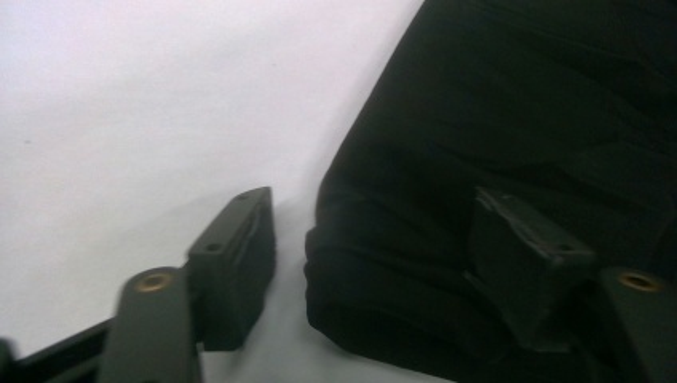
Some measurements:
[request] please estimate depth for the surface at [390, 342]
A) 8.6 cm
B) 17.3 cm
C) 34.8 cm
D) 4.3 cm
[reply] A
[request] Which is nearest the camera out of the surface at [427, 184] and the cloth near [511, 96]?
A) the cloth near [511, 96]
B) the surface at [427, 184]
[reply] B
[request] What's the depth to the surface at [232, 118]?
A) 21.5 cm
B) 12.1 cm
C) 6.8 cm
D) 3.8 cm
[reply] B
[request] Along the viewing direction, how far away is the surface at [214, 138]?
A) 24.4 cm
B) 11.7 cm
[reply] B
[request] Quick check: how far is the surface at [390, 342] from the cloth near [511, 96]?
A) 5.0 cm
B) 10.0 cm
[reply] B
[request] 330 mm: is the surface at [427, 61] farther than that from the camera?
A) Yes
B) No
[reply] B
